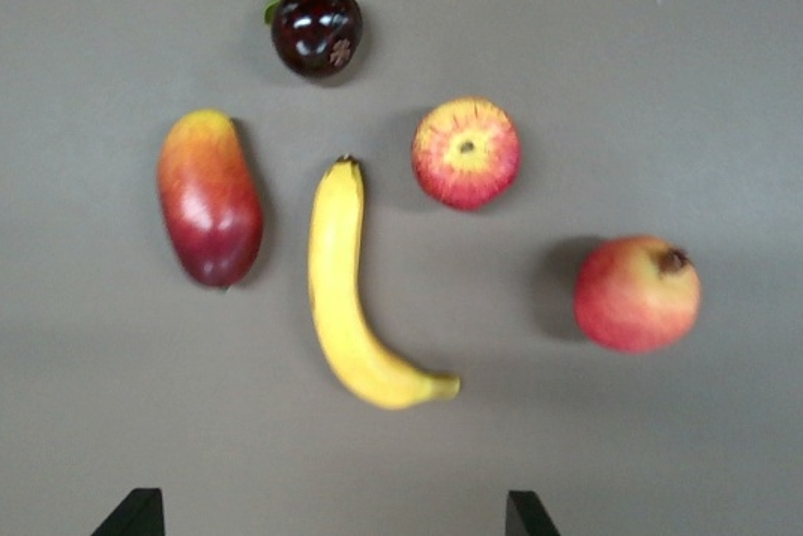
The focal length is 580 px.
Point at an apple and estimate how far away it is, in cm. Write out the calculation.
Pixel: (638, 281)
Endpoints: (637, 234), (637, 352)
Size in pixels = 352 - 234 = 118 px
True size ~ 7.7 cm
Depth = focal length * true size / size in pixels = 580 * 7.7 / 118 = 37.8 cm
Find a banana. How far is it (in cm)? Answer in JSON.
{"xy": [381, 377], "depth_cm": 42.0}
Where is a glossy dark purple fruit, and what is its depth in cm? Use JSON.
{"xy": [314, 21], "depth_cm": 36.4}
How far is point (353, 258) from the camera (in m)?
0.407
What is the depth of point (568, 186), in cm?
42.3
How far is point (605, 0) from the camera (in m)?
0.401
